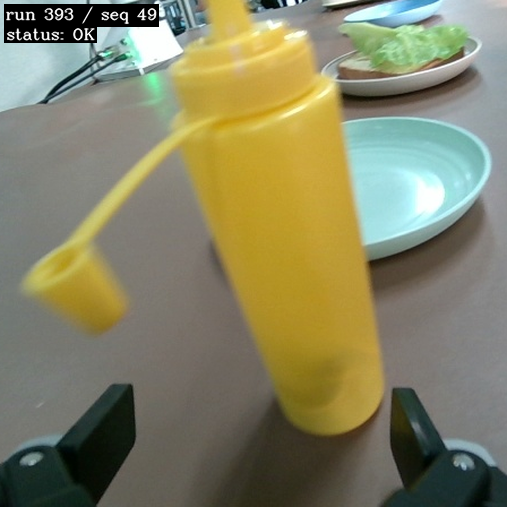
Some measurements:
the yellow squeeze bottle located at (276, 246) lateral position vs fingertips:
0.5 centimetres to the right.
